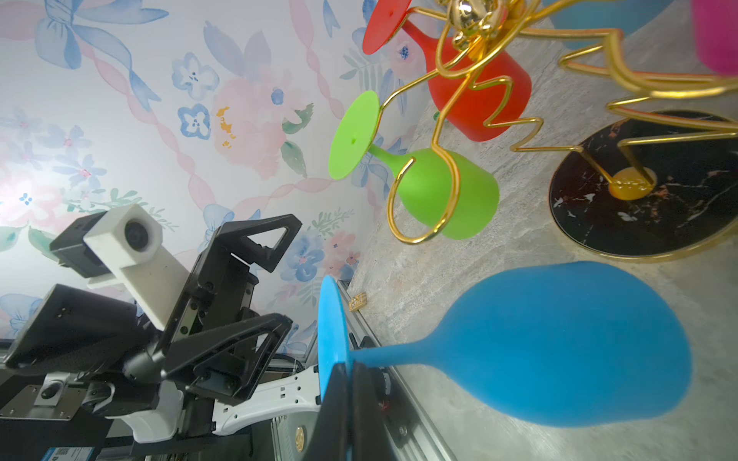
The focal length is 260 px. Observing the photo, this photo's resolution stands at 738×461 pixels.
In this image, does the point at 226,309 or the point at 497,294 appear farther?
the point at 226,309

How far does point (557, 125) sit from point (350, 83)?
16.44 inches

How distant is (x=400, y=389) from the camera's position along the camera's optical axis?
0.479 metres

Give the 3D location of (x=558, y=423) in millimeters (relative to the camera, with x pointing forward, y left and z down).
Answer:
(116, -95, 81)

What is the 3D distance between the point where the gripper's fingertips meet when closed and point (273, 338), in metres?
0.092

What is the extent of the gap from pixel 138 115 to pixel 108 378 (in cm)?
41.9

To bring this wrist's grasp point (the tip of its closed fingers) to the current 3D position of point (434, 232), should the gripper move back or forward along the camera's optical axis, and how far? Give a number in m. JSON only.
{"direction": "forward", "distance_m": 0.032}

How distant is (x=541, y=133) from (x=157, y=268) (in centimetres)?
50.5

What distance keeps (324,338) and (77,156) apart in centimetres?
58.3

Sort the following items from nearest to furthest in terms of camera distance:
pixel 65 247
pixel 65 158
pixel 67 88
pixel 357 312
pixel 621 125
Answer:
pixel 65 247, pixel 621 125, pixel 67 88, pixel 65 158, pixel 357 312

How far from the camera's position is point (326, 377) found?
0.125 metres

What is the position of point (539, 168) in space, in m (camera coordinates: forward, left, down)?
(0.381, -0.281, -0.087)

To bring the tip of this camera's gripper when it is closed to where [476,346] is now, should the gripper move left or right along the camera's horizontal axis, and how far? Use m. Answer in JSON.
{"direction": "right", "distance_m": 0.061}

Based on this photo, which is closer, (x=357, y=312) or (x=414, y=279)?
(x=414, y=279)

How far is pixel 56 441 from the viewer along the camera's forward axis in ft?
1.603

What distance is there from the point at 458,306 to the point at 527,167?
0.360m

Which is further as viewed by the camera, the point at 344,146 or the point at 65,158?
the point at 65,158

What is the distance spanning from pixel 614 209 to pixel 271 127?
0.570 meters

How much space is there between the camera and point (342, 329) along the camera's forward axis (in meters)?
0.097

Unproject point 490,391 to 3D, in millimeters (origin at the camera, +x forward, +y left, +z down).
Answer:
(119, -65, 70)

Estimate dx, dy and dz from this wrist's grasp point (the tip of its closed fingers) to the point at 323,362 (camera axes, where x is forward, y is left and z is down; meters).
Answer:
(0.035, 0.012, 0.011)

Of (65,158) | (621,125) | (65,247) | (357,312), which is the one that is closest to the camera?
(65,247)

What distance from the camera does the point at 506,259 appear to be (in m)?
0.387

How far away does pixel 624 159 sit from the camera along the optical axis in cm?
28.7

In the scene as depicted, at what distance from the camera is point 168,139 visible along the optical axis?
0.491m

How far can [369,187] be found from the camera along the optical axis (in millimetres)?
715

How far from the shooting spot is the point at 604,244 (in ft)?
0.935
